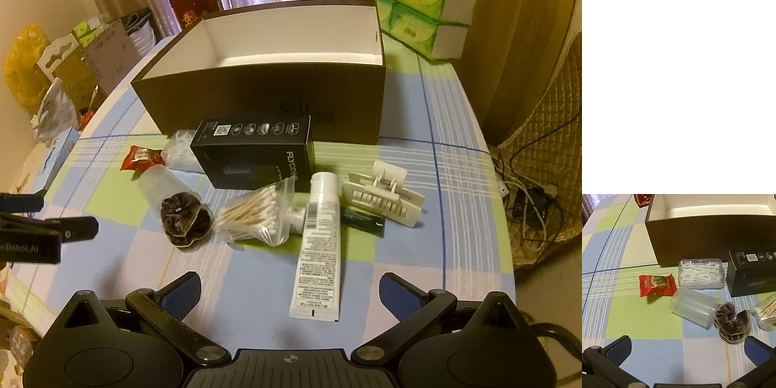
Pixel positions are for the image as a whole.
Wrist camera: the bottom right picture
> the camera and the open brown box seen at (x=726, y=244) less than 0.5 metres apart? Write 1 for yes and 0 for no.
1
> Distance, the checked tablecloth seen at (x=633, y=313) to the open brown box seen at (x=726, y=244)?
approximately 0.221 metres
> What is the depth value of the checked tablecloth seen at (x=633, y=313)?
approximately 0.319 metres
> Estimate the true distance between the point at (x=746, y=331) and the point at (x=729, y=202).
approximately 0.404 metres
> Say which is more distant from the camera: the point at (x=682, y=244) or the dark scrunchie seen at (x=732, y=324).
the point at (x=682, y=244)
> Is the point at (x=729, y=202) further away from the camera than the point at (x=715, y=235)? Write 1 for yes and 0 for no.
1
> Could you estimate how far the point at (x=684, y=283) is from the camera?
approximately 0.326 metres
> Pick the farther one: the point at (x=746, y=331) or the point at (x=640, y=249).
the point at (x=640, y=249)
